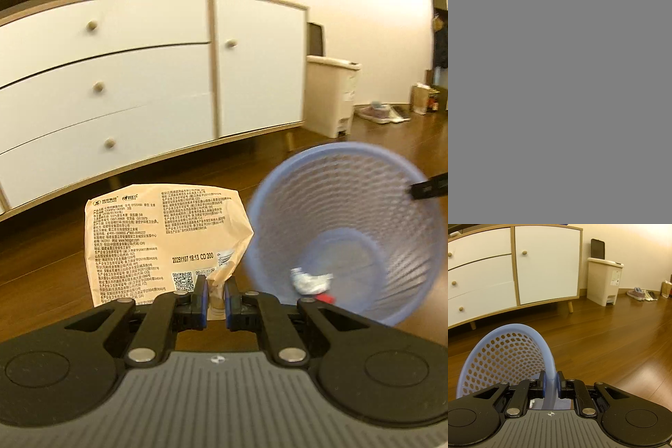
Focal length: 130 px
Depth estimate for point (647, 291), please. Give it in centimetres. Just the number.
125.9
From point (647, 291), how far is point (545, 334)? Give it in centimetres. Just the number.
150.2
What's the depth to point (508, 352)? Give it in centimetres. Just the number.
18.7
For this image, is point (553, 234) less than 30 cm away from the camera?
no
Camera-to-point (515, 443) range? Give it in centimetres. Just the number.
3.0
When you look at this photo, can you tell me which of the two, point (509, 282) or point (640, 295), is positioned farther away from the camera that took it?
point (640, 295)
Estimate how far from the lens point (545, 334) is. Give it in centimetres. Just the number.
62.8
